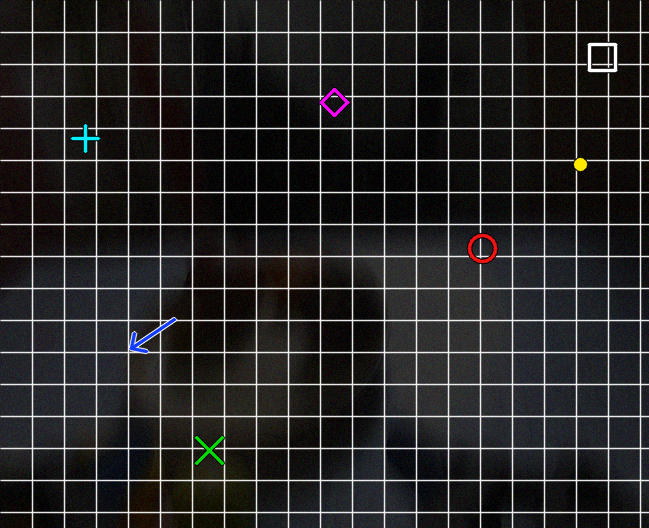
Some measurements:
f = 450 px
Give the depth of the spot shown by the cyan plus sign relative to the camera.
852 mm
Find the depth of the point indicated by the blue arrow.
304 mm
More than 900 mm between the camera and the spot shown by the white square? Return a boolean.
false
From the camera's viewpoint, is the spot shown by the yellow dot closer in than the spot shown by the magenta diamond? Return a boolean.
true
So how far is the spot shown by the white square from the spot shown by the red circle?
261 mm
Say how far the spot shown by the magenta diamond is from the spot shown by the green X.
1151 mm
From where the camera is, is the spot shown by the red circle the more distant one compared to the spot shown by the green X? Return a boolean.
true
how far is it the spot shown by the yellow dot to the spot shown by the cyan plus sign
892 mm
